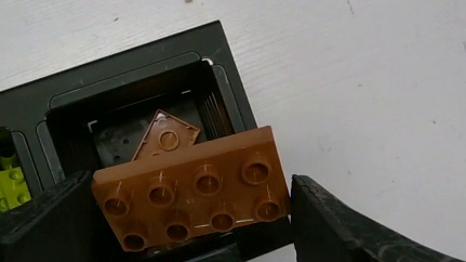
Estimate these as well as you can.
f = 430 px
Lining my fingers up with the black container located at (44,126) takes a sideways move of 6.5 cm to the left.
Lining my fingers up with the brown-orange studded brick located at (224,183) takes a sideways move of 1.1 cm to the right.
